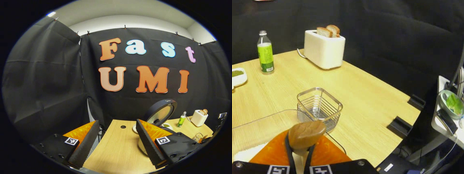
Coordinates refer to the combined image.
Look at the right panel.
Which object lies further away from the lens, the green-labelled bottle located at x=265, y=52 or the surface at x=391, y=150?
Between the green-labelled bottle located at x=265, y=52 and the surface at x=391, y=150, the object deeper in the scene is the green-labelled bottle located at x=265, y=52.
When you look at this picture and think about how far things are from the camera, which would you say is nearer, the pale wooden counter located at x=370, y=99 or the light brown wooden spoon located at x=305, y=134?
Of the light brown wooden spoon located at x=305, y=134 and the pale wooden counter located at x=370, y=99, the one nearer the lens is the light brown wooden spoon.
How far does the light brown wooden spoon located at x=305, y=134 sit from the green-labelled bottle located at x=265, y=52?
The Euclidean distance from the green-labelled bottle located at x=265, y=52 to the light brown wooden spoon located at x=305, y=134 measures 485 mm.
Depth of the surface at x=306, y=150 from the viewer?
In this image, the depth of the surface at x=306, y=150 is roughly 104 mm.
What's the camera depth reading for the surface at x=239, y=57?
Looking through the camera, the surface at x=239, y=57 is about 541 mm away.
